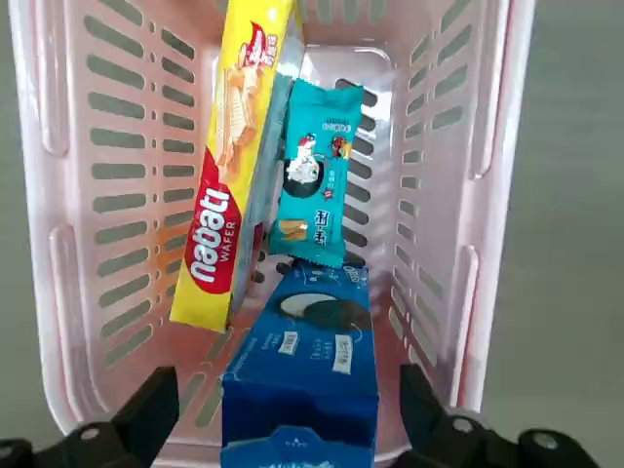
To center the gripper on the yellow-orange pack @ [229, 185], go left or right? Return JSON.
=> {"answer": "left"}
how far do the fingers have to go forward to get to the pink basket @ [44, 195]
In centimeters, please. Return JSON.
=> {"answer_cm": 1.2}
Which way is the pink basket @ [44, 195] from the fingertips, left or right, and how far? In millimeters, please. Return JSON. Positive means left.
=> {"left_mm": 107}
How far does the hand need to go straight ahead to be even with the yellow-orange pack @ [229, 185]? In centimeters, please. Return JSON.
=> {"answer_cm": 6.0}
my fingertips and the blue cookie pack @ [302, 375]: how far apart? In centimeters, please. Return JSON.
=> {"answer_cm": 1.4}
